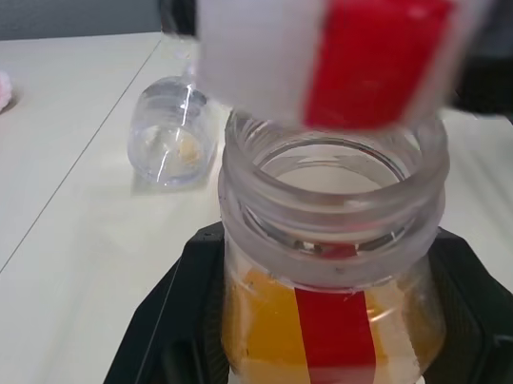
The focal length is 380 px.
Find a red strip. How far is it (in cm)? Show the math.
Pixel: (336, 334)
Endpoints: (307, 359), (374, 349)
Size in the image = sqrt((374 - 307)**2 + (359 - 349)**2) = 68 px
Actual size ~ 1.1 cm
Depth = focal length * actual size / size in the image = 380 * 1.1 / 68 = 6.1 cm
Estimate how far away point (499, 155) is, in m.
0.315
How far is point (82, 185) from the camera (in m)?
0.309
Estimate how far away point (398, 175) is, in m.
0.073
